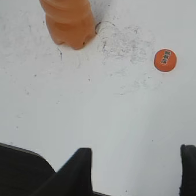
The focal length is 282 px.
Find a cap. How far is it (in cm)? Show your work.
Position in the image: (165, 60)
Edge pixels: (154, 60), (176, 60)
Span in the image = 176 - 154 = 22 px
True span ≈ 2.9 cm
Distance = focal length × true span / span in the image = 282 × 2.9 / 22 = 37.2 cm
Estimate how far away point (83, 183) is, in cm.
10.1
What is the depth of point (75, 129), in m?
0.326
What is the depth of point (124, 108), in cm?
33.9
